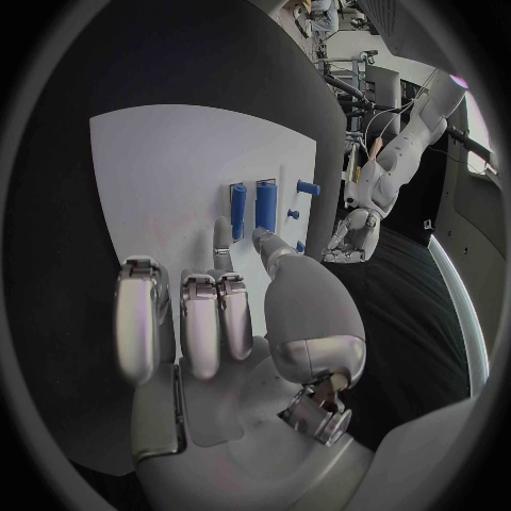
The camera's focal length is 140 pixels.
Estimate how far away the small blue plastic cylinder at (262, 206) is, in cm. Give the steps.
True size ≈ 2.5 cm
Edge pixels: (255, 206), (275, 207)
Apparent size = √((275 − 255)² + (207 − 206)²) = 20 px
Depth = focal length × true size ÷ apparent size = 140 × 2.5 ÷ 20 = 17.5 cm
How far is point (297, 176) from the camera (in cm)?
25.1
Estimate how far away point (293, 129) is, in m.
0.214
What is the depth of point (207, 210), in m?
0.141
